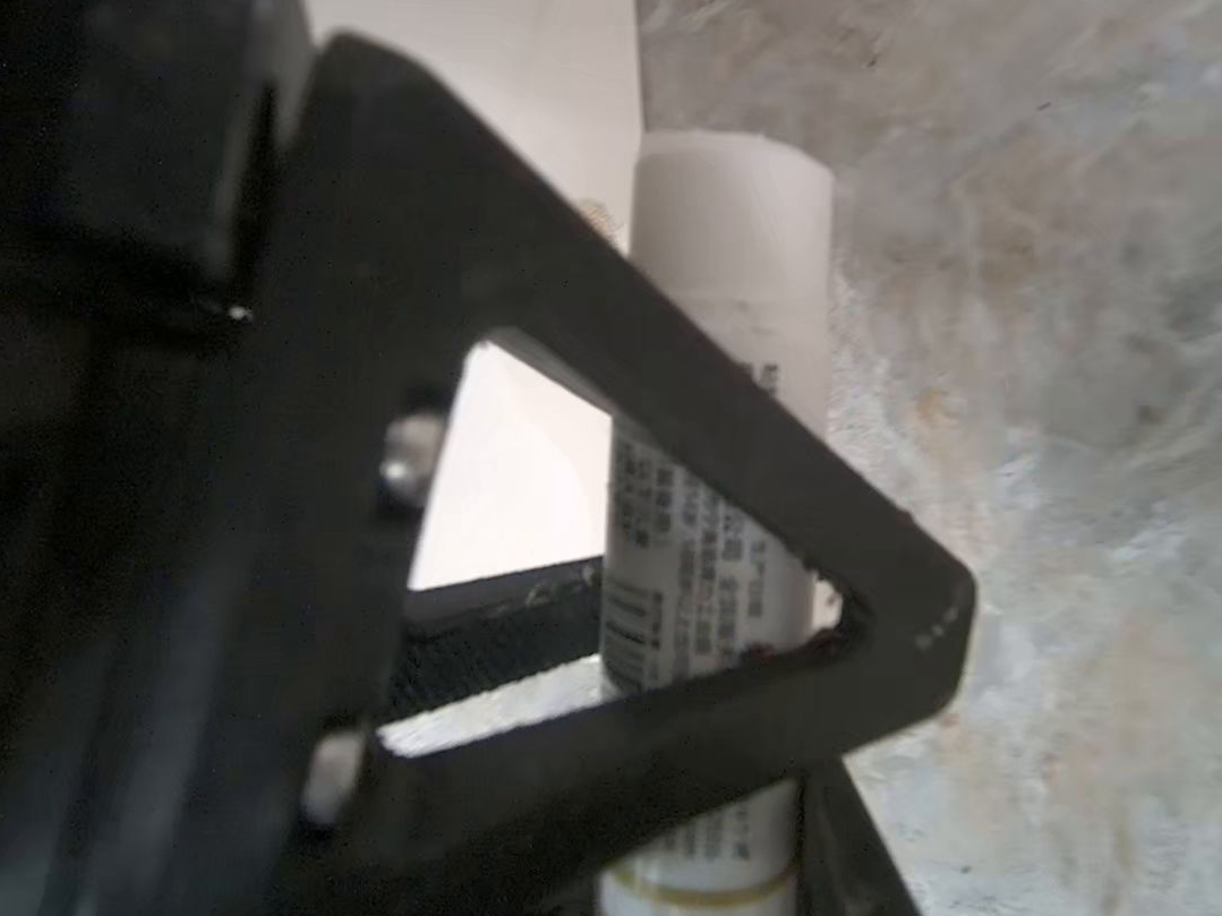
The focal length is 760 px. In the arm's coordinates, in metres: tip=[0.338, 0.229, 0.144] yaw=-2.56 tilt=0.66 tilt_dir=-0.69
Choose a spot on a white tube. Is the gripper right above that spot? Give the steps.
White tube: at (733, 204)
Where the gripper would land: (667, 796)
Gap right in the picture ≈ 0.012 m
Gap up in the picture ≈ 0.063 m
Picture right, in the arm's axes = (cos(yaw), sin(yaw)) = (cos(-2.56), sin(-2.56)) = (-0.836, -0.549)
Picture up, in the arm's axes = (-sin(yaw), cos(yaw)) = (0.549, -0.836)
Move = gap right × picture right + gap up × picture up = 0.012 × (-0.836, -0.549) + 0.063 × (0.549, -0.836) = (0.025, -0.059) m
Target = tip + move = (0.338, 0.229) + (0.025, -0.059) = (0.363, 0.170) m
Length of the move = √(0.025² + (-0.059)²) = 0.064 m
Lined up (within 0.02 m)? 0.064 ≥ 0.02, so no
